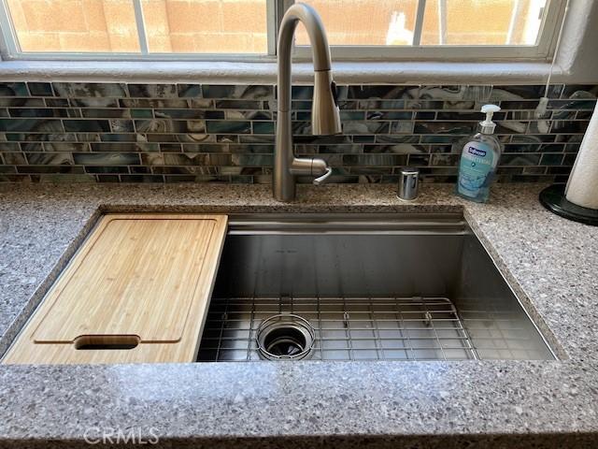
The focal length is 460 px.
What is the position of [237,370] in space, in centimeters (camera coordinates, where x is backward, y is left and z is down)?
(-64, 9, 21)

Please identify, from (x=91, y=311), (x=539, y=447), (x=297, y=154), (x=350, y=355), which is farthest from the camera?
(x=297, y=154)

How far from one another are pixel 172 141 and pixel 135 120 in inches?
3.8

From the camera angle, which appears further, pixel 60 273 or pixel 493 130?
pixel 493 130

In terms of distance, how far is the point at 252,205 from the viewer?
1069 millimetres

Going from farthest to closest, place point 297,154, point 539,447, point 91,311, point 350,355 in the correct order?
point 297,154 → point 350,355 → point 91,311 → point 539,447

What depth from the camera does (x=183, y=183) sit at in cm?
116

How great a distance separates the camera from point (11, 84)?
3.39 ft

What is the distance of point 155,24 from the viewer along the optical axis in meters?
1.08

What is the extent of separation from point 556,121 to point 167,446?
1.08 meters

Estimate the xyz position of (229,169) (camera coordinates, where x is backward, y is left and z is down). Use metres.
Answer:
(-1.15, 0.17, -0.14)

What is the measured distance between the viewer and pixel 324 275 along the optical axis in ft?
3.63

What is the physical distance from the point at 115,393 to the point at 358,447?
321 millimetres

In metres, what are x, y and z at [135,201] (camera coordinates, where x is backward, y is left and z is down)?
(-1.08, 0.39, -0.05)

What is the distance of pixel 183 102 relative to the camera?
106 centimetres

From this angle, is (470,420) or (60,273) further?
(60,273)

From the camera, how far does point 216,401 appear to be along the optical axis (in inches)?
23.3

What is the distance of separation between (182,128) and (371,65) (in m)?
0.48

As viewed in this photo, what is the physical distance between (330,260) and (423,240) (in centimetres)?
22

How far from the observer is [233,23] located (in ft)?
3.58

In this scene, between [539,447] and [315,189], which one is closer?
[539,447]

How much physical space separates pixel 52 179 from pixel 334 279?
746 mm

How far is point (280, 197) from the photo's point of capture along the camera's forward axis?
1078 millimetres
